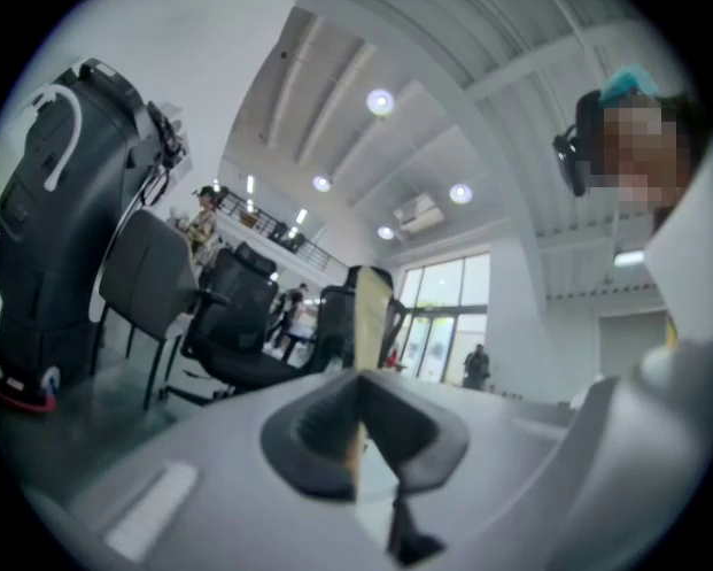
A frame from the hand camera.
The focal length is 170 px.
> What is the distance between the camera and the point at [446, 231] in metres?
Around 4.95 meters
> Give me the difference in range between the point at [500, 295] and the point at [241, 268], the first being farther. Answer in metres.
Around 2.13 meters
> If I drew a straight line from the point at [446, 231] to the point at [500, 295], how long would it be in metres?
Around 2.65 meters
> Is the gap between the camera and the point at [452, 379] smaller than 8 meters? Reply YES or NO.
YES
> How far is the point at [452, 379] to the point at [304, 217] in metres?
Around 6.94 meters
> How far is the point at [304, 217] from me, looking through this camera in metres?
Around 6.14 meters
> How far away from the viewer does the point at [246, 145] sit in metres?
Around 4.48 meters
> What's the range from the camera to the point at [241, 166] in metres?
Around 4.65 meters
